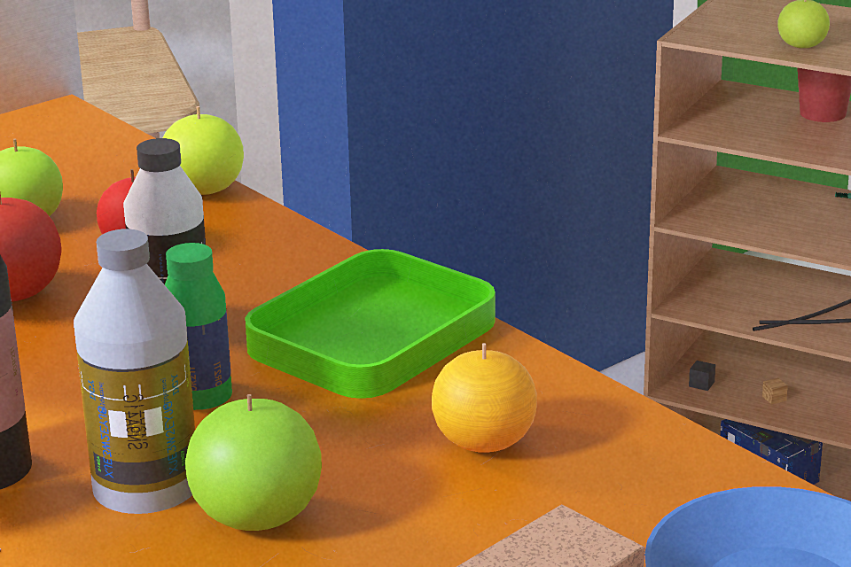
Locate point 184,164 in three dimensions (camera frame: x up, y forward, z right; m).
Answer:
(0.097, 1.569, -0.195)

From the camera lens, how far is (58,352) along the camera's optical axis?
1367 millimetres

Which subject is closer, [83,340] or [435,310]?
[83,340]

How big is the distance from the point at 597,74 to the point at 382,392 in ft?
5.337

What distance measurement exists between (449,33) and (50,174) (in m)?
1.182

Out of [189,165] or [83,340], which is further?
[189,165]

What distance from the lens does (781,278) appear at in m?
2.788

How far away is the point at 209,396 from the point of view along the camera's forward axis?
1289 millimetres

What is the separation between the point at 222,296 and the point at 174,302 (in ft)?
0.395

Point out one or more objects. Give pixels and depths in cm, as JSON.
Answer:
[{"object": "tray", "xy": [370, 322], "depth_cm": 139.2}]

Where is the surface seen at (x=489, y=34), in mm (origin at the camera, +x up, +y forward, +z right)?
(346, 2691, 89)

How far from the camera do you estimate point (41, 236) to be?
140.8cm

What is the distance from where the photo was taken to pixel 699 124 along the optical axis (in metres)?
2.614

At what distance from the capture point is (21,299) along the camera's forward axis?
142.4 cm

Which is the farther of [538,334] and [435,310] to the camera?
[538,334]

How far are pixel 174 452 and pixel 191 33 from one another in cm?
250.1

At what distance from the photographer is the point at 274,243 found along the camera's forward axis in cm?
152.1

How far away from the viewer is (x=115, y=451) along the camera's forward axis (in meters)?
1.163
